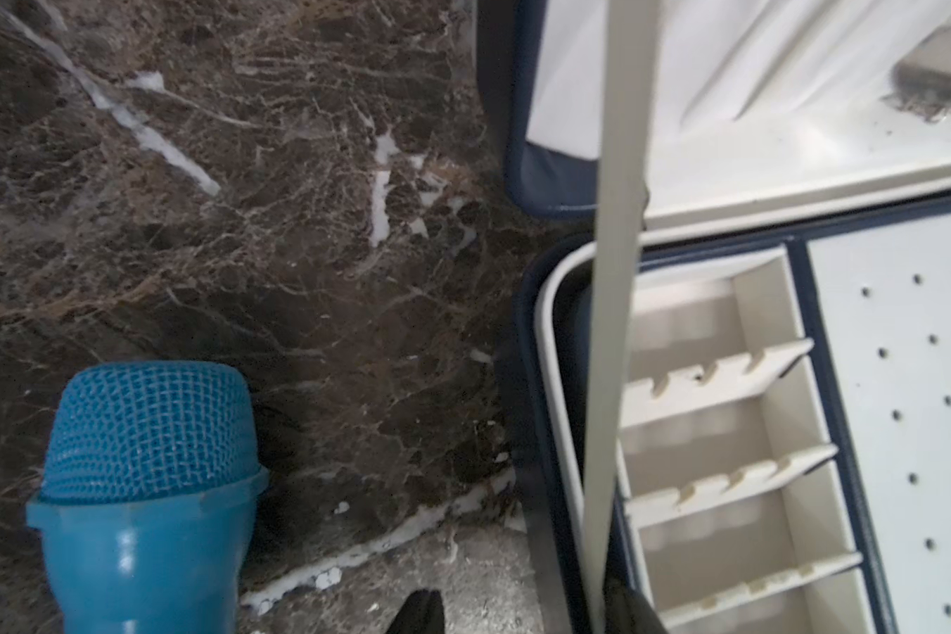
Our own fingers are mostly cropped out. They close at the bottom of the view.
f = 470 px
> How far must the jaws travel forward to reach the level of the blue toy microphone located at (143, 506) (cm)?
about 1.8 cm
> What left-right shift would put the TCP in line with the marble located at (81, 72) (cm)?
left 14.7 cm
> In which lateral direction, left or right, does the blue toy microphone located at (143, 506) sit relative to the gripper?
left
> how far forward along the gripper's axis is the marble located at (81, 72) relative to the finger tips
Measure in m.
about 0.116 m
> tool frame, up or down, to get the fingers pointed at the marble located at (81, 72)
up
